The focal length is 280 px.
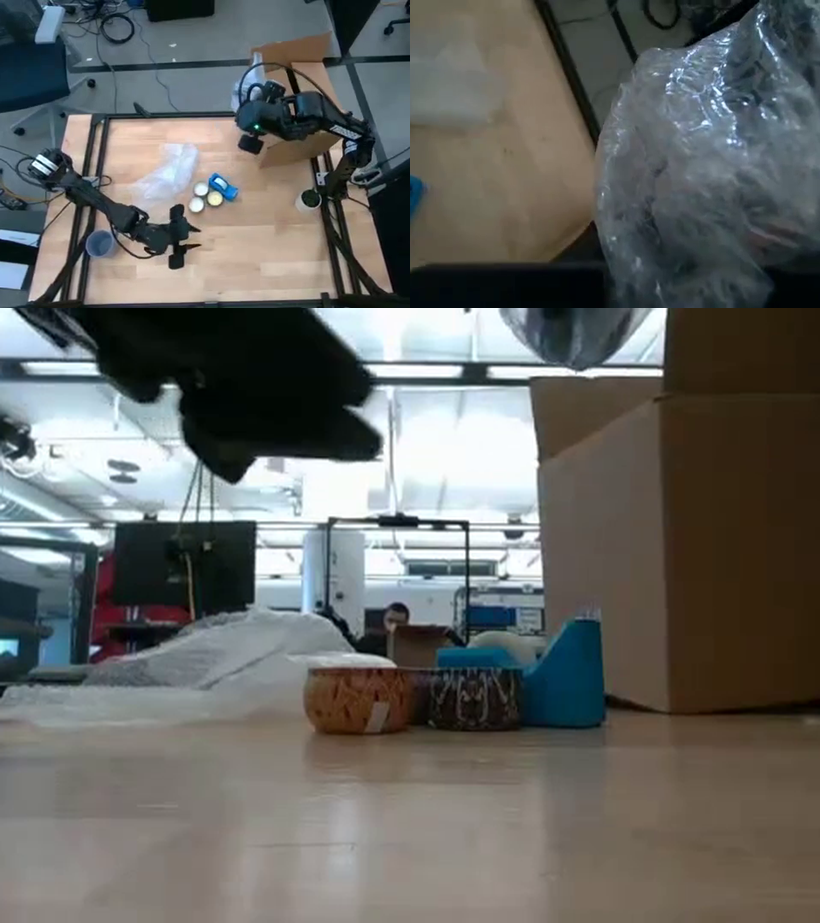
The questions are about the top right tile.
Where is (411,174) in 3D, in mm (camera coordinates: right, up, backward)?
(-277, -29, -376)

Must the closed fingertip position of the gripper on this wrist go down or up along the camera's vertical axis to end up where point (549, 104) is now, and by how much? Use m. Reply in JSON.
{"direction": "up", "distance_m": 0.112}

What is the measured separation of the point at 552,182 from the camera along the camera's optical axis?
19.33 inches

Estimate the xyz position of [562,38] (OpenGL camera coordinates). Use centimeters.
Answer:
(-10.9, 23.8, -57.4)

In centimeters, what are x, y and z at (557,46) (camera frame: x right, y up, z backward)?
(-11.6, 21.9, -56.7)

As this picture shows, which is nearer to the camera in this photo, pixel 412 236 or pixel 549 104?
pixel 412 236

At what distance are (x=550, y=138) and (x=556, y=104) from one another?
0.073m

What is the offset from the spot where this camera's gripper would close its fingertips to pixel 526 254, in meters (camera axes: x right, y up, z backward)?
(-0.151, -0.139, -0.327)

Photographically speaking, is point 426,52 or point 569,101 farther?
point 569,101

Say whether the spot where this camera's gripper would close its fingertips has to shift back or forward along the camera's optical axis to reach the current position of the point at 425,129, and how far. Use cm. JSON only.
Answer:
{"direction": "forward", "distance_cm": 29.1}

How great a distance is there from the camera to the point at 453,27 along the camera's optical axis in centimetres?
45.7

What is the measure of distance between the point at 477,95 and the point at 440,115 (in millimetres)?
64

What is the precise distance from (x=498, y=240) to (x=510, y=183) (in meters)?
0.088

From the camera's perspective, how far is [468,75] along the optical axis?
0.453m

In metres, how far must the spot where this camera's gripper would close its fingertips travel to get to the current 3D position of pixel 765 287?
0.074

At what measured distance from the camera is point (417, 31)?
0.424 m

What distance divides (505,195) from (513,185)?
2.0 cm

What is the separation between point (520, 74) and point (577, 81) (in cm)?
11.6

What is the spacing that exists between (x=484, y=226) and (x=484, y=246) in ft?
0.097

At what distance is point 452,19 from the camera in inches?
18.04

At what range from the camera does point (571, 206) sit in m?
0.499

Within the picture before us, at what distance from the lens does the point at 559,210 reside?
48.6 centimetres

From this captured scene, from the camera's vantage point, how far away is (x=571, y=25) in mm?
616

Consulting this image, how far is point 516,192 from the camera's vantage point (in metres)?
0.451

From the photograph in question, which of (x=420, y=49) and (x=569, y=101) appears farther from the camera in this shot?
(x=569, y=101)
